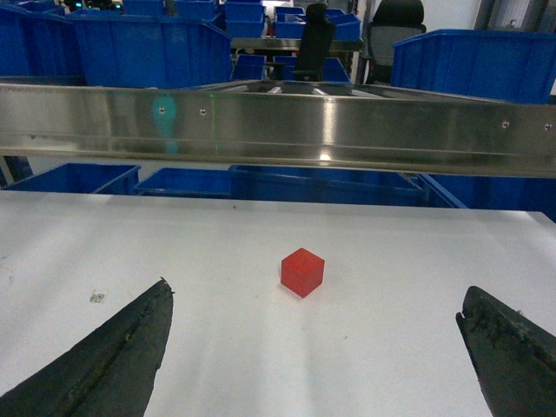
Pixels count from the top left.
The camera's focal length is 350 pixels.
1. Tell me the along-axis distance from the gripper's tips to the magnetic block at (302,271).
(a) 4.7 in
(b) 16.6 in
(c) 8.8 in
c
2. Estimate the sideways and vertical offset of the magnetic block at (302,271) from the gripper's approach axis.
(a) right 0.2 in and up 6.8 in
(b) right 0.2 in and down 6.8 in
b
